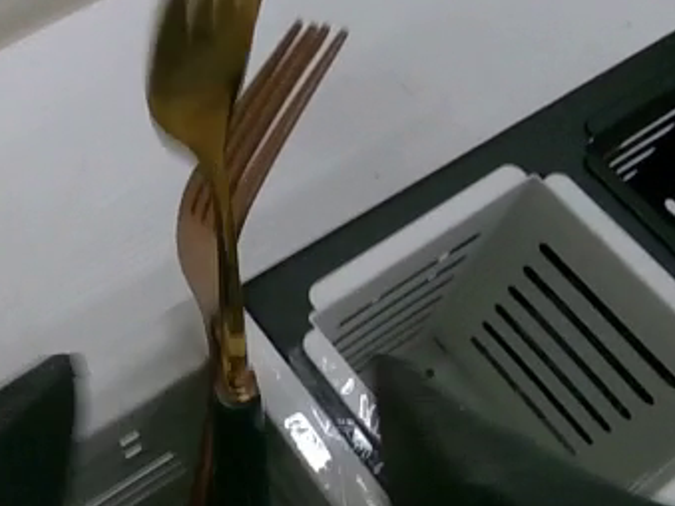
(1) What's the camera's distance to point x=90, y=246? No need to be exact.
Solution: About 32 cm
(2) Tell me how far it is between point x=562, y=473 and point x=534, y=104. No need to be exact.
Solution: About 33 cm
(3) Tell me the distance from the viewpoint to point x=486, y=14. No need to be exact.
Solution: About 43 cm
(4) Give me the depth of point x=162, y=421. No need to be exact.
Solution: About 18 cm
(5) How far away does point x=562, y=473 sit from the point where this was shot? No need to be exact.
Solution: About 9 cm
